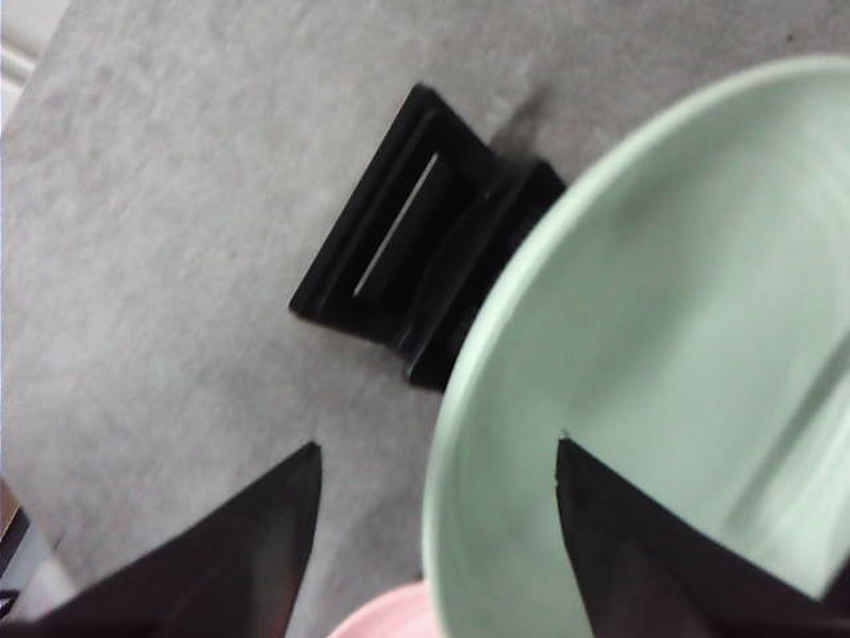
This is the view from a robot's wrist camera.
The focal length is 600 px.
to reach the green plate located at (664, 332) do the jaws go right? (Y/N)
Y
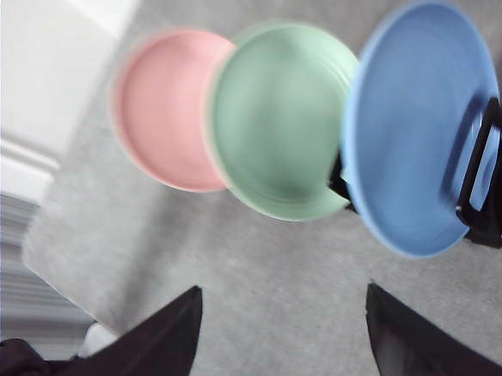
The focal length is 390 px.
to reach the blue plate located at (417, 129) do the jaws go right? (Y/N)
Y
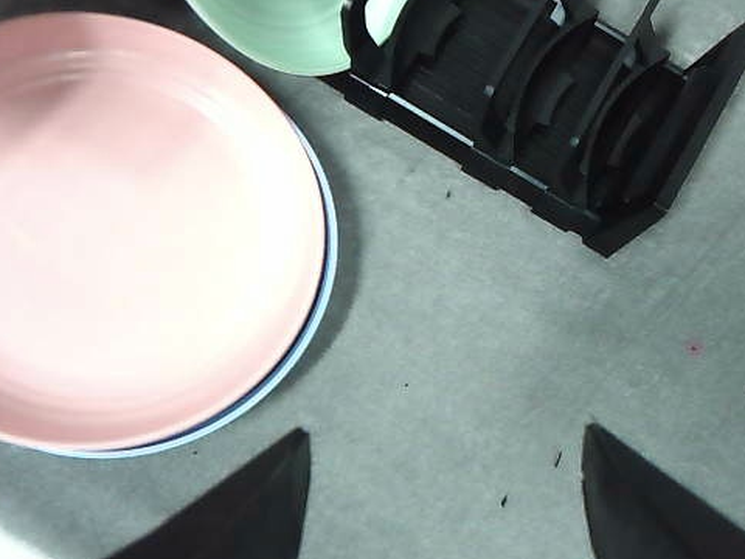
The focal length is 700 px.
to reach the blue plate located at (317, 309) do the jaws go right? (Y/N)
N
